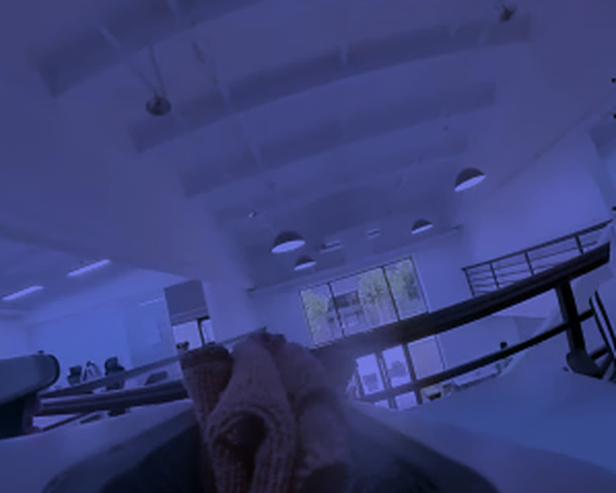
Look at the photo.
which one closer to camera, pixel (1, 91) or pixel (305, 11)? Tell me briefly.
Pixel (1, 91) is nearer.
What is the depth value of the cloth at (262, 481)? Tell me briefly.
Somewhere near 0.07 metres.
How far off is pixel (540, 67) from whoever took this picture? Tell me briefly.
Maybe 3.59 metres.
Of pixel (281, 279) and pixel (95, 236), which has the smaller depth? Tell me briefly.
I'd say pixel (95, 236).
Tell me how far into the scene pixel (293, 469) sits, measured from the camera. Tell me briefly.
About 0.07 metres.
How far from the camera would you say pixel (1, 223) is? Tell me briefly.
I'd say 1.63 metres.
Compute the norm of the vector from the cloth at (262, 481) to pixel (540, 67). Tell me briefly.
~5.53 metres
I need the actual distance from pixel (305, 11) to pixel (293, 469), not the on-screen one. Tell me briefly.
My estimate is 3.51 metres.
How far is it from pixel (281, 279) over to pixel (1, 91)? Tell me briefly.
That's roughly 6.30 metres.
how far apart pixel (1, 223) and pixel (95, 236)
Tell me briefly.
1.10 metres
